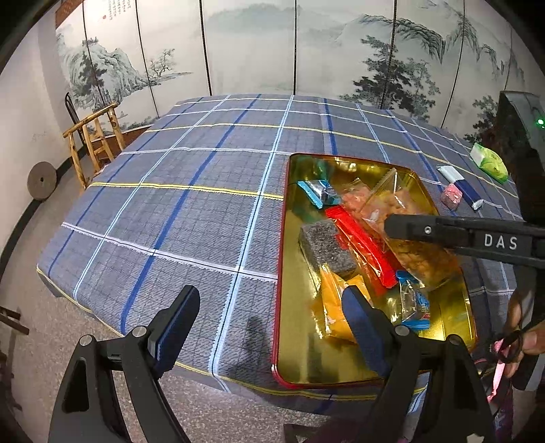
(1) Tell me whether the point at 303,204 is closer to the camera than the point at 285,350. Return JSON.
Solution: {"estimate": false}
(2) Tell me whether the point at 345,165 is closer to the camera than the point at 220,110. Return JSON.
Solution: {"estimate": true}
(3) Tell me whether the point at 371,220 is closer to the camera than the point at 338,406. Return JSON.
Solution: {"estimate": false}
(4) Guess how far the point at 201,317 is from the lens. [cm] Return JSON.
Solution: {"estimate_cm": 17.2}
